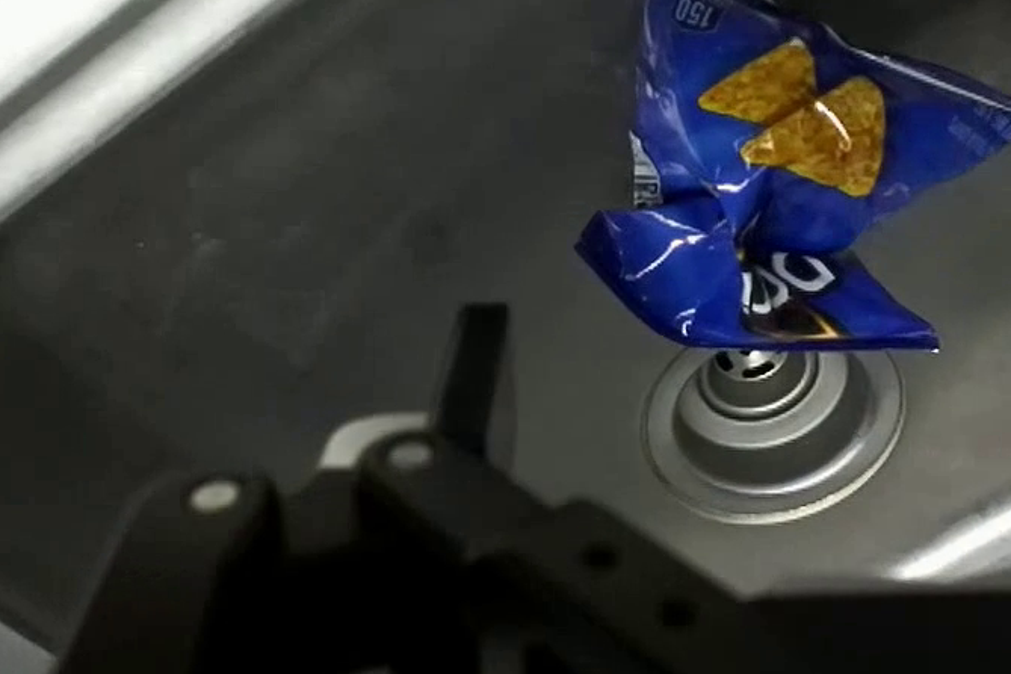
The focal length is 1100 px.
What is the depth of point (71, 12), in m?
0.227
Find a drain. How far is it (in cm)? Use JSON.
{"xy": [768, 420], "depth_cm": 50.5}
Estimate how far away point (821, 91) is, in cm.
34.0
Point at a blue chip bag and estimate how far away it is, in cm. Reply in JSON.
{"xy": [795, 130], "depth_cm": 34.0}
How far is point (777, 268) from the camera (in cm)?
36.2
